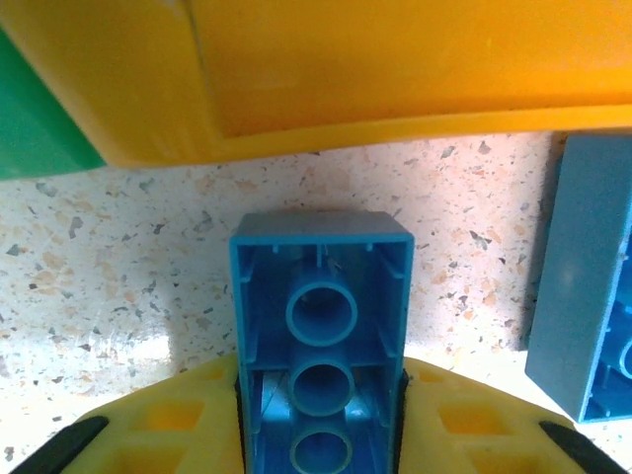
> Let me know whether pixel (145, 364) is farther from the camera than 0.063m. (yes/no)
yes
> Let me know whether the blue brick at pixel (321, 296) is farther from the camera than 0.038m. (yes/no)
yes
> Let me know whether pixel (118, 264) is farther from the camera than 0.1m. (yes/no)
no
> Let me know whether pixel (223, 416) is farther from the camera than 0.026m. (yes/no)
yes
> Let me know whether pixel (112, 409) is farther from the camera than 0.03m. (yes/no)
yes
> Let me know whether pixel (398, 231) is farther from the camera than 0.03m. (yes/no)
yes
